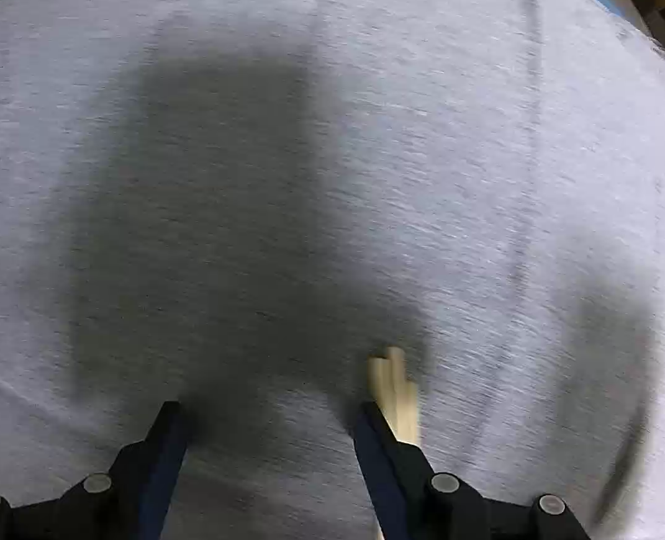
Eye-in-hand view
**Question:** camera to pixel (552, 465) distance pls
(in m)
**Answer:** 0.136m

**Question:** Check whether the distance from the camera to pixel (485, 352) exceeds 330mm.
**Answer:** No

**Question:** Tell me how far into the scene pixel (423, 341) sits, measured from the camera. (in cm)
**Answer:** 13.0cm

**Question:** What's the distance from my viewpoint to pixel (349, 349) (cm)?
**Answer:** 12.5cm

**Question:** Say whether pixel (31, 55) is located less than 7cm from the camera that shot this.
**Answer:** No

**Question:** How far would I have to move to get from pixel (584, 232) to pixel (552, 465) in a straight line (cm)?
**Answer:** 10.7cm

